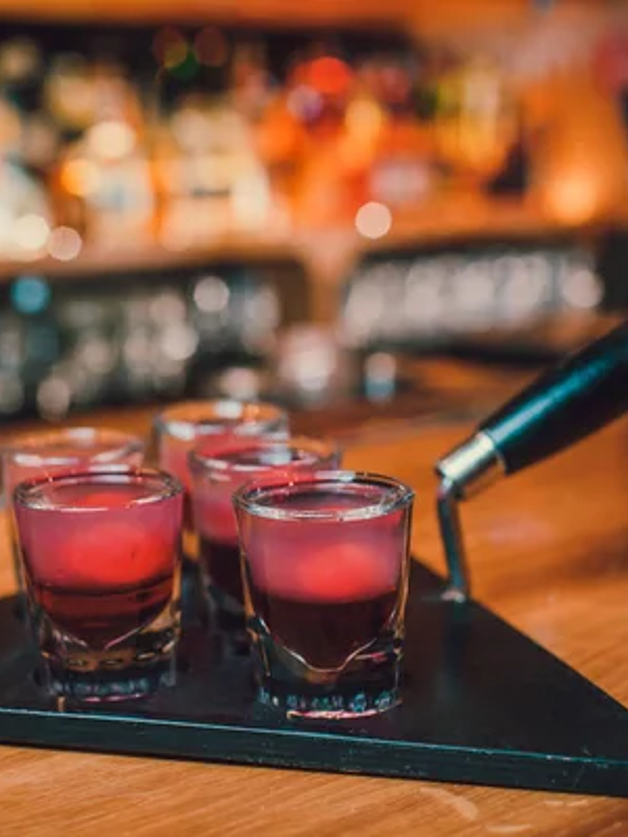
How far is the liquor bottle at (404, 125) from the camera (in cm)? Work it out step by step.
Edge pixels: (396, 59), (403, 208)
Real span ~ 36.6 cm
Span in pixels = sqrt((403 - 396)**2 + (208 - 59)**2) = 149 px
Focal length ~ 1290 px
Distance = focal length * real span / span in pixels = 1290 * 36.6 / 149 = 316.9 cm
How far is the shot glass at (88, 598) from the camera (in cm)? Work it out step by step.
Edge pixels: (98, 469), (97, 700)
Real span ~ 11.1 cm
Span in pixels = sqrt((98 - 97)**2 + (700 - 469)**2) = 231 px
Distance = focal length * real span / span in pixels = 1290 * 11.1 / 231 = 62.0 cm
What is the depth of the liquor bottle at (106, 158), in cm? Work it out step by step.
Edge pixels: (96, 65), (126, 250)
Real span ~ 40.2 cm
Span in pixels = sqrt((126 - 96)**2 + (250 - 65)**2) = 187 px
Distance = focal length * real span / span in pixels = 1290 * 40.2 / 187 = 277.3 cm
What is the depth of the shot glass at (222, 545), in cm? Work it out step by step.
Edge pixels: (242, 438), (241, 615)
Real span ~ 9.9 cm
Span in pixels = sqrt((242 - 241)**2 + (615 - 438)**2) = 177 px
Distance = focal length * real span / span in pixels = 1290 * 9.9 / 177 = 72.2 cm
